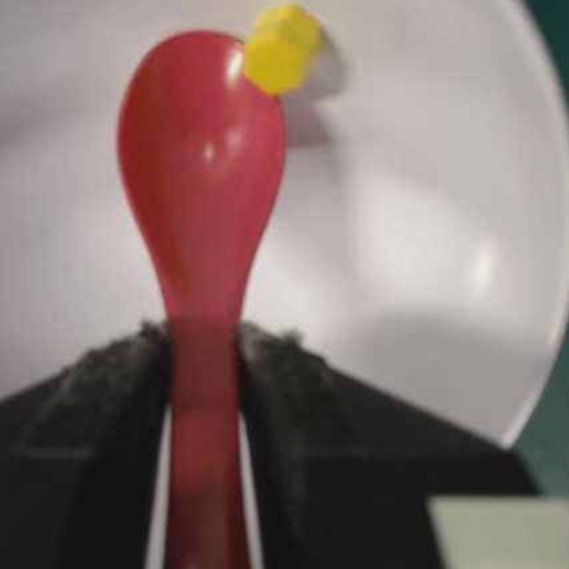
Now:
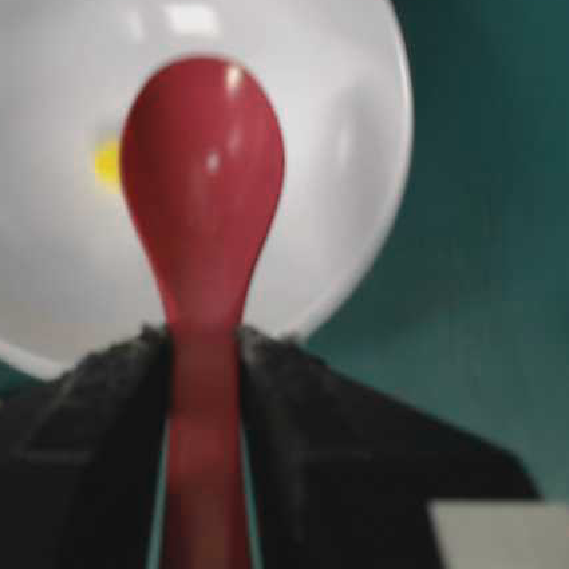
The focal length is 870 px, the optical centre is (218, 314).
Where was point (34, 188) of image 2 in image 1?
[52, 281]
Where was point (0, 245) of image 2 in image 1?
[2, 359]
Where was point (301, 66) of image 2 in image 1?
[413, 160]
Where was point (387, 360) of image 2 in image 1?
hidden
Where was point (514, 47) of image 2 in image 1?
out of view
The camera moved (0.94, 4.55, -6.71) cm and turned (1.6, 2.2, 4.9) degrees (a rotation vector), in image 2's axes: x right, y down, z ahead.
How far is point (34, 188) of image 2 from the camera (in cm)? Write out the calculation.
Match in image 1: (52, 281)
Lens distortion: small
Without the rotation = (52, 281) rotated by (-1.6, -2.2, -4.9) degrees = (16, 321)
Parallax in y = 321 - 188 = 133 px
Pixels from centre = 321 - 314 = 7 px
Depth = (focal length · move down - pixels from centre · move ahead) / parallax = (870 · 4.55 - 7 · (-6.71)) / 133 = (3958.5 - (-46.97)) / 133 = 4005.47 / 133 = 30.1 cm
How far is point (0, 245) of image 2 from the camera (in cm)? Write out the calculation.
Match in image 1: (2, 359)
Lens distortion: small
Without the rotation = (2, 359) rotated by (-1.6, -2.2, -4.9) degrees = (-29, 404)
Parallax in y = 404 - 245 = 159 px
Pixels from centre = 404 - 314 = 90 px
Depth = (focal length · move down - pixels from centre · move ahead) / parallax = (870 · 4.55 - 90 · (-6.71)) / 159 = (3958.5 - (-603.9)) / 159 = 4562.4 / 159 = 28.7 cm
